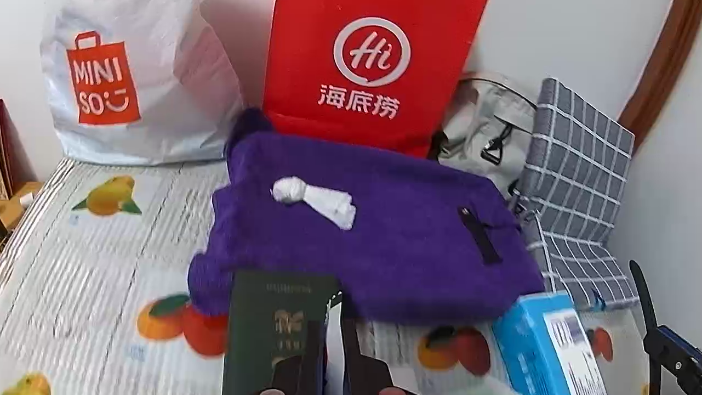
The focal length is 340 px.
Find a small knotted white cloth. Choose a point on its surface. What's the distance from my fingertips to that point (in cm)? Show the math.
Where the fingertips would meet: at (327, 333), depth ~ 13.1 cm
Small knotted white cloth: at (317, 196), depth ~ 36.2 cm
Ahead = object depth - fingertip depth = 36.2 - 13.1 = 23.1 cm
Right of the fingertips ~ -1.2 cm
Down from the fingertips ~ -8.8 cm
Total distance = sqrt(ahead**2 + right**2 + down**2) = sqrt(23.1**2 + (-1.2)**2 + (-8.8)**2) = 24.7 cm
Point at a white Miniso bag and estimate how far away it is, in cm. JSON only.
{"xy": [131, 28], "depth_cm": 20.8}
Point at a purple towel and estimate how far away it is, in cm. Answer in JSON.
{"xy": [388, 242], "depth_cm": 35.9}
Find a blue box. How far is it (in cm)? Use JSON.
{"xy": [552, 368], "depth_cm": 23.4}
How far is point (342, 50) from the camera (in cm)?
32.7
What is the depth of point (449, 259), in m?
0.36
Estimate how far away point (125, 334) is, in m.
0.24
